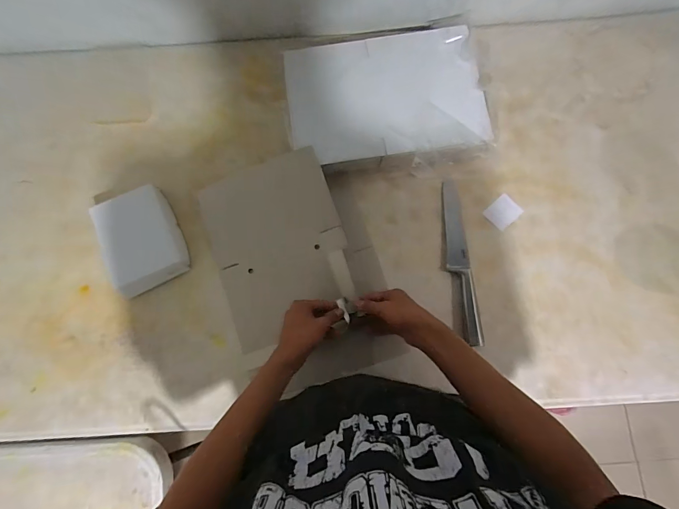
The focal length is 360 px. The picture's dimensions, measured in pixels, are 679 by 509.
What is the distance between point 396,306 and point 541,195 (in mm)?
349

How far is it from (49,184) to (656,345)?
112.9 centimetres

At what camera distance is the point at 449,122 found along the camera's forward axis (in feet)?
2.203

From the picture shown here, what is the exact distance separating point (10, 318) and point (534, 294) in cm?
89.3

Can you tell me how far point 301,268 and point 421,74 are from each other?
0.422 m

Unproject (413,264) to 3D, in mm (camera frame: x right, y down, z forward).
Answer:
(132, 18, 659)

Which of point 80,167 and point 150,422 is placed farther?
point 80,167

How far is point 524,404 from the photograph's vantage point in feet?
1.423

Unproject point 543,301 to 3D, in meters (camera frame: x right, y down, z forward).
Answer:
(0.352, 0.082, 0.637)

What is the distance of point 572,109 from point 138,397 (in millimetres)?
944

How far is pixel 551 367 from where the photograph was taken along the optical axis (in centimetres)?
61.6

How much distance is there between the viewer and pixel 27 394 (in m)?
0.580

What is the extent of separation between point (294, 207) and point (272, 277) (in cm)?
13.4

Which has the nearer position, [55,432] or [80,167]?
[55,432]

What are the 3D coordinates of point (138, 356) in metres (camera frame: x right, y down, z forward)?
(-0.343, 0.174, 0.603)

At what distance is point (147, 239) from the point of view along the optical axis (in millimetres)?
622

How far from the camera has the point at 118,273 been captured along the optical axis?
0.603m

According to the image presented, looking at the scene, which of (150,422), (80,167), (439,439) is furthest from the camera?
(80,167)

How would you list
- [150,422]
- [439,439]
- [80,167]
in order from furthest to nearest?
[80,167], [150,422], [439,439]

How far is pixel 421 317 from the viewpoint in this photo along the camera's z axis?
0.544 metres

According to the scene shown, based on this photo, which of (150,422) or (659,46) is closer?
(150,422)

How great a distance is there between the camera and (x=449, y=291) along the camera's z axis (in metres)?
0.650

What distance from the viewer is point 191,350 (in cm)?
61.4
